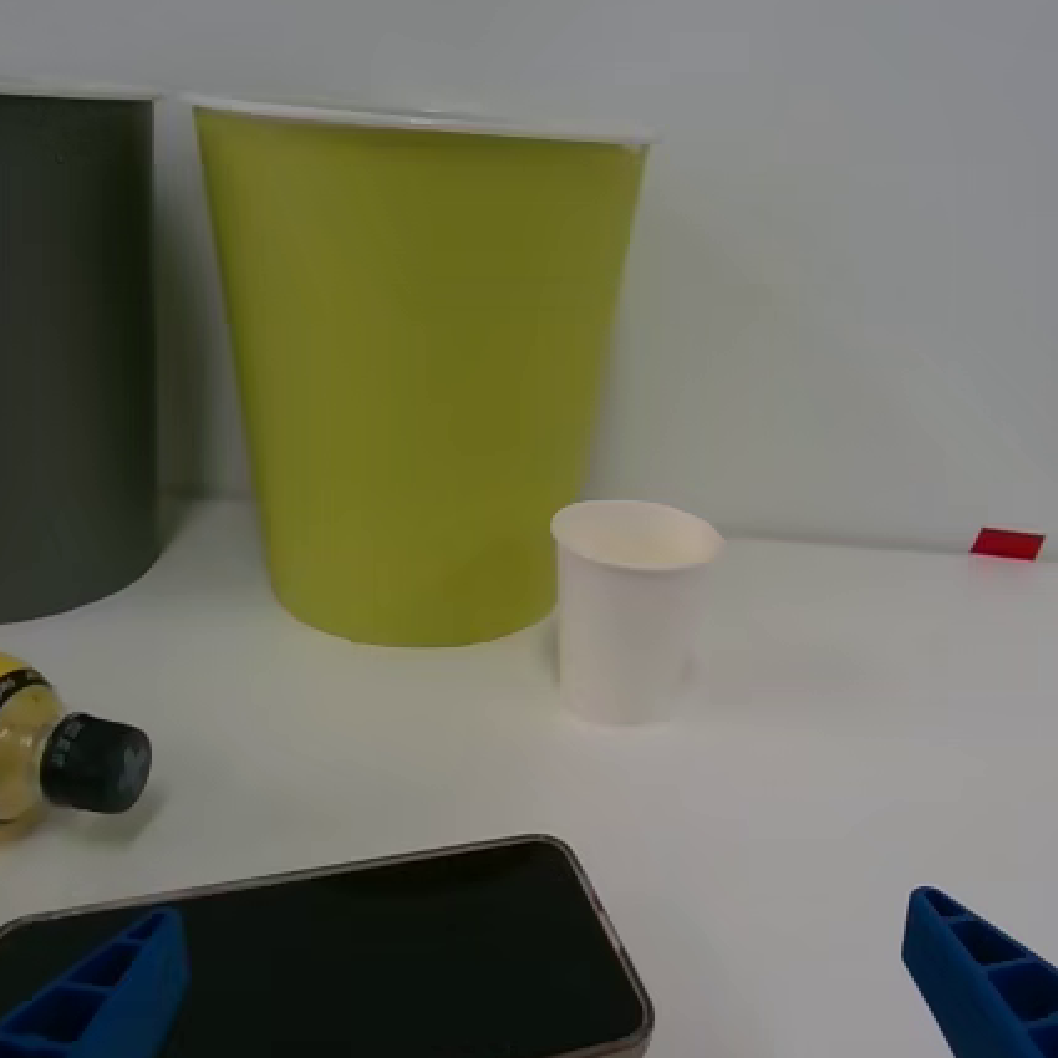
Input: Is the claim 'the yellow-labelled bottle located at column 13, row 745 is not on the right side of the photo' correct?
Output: yes
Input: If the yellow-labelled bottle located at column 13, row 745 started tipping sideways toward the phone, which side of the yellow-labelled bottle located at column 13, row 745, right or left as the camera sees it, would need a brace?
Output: right
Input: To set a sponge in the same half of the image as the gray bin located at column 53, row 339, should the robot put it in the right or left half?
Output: left
